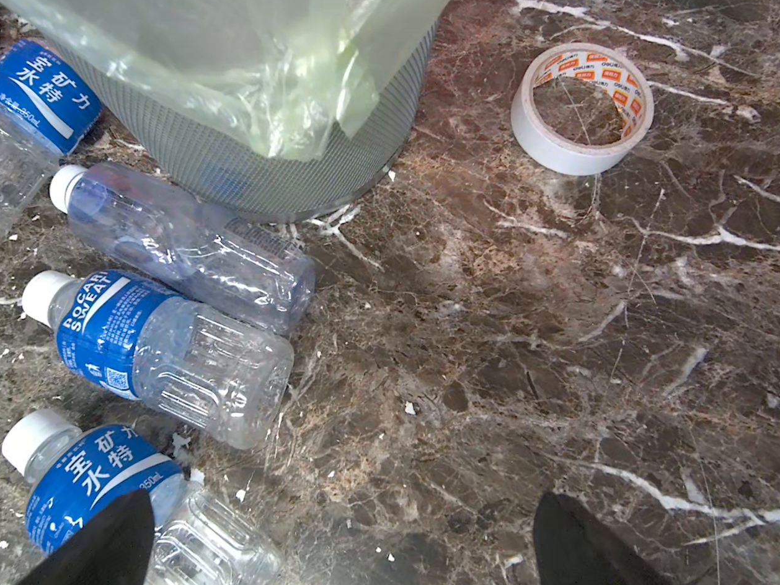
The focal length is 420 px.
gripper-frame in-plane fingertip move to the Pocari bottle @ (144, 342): Left by 0.102 metres; down by 0.041 metres
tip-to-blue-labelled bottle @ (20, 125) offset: Left by 0.208 metres; up by 0.049 metres; forward by 0.230 metres
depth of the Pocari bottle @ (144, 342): 0.222 metres
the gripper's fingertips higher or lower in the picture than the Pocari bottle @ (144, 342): Lower
